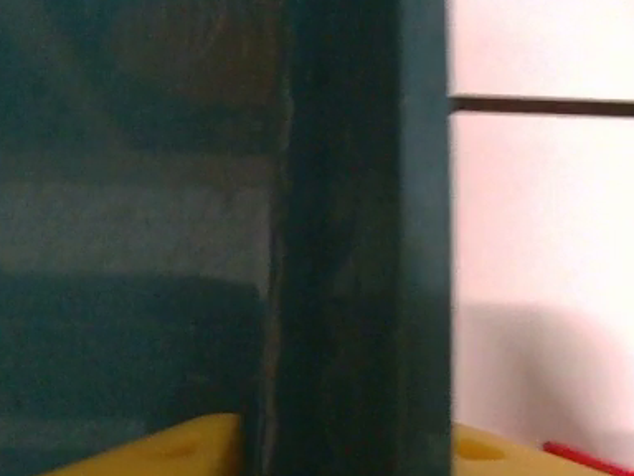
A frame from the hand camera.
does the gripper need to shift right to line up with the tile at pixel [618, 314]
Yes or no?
yes

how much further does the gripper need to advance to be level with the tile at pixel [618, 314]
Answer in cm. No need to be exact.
about 4cm

